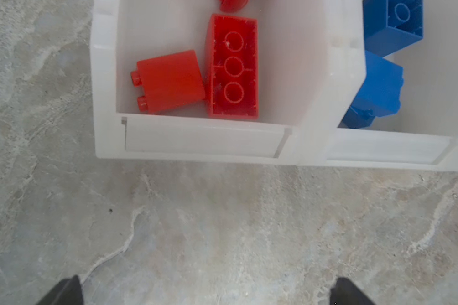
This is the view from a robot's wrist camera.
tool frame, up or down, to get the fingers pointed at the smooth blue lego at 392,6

up

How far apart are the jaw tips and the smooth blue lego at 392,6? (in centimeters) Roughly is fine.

21

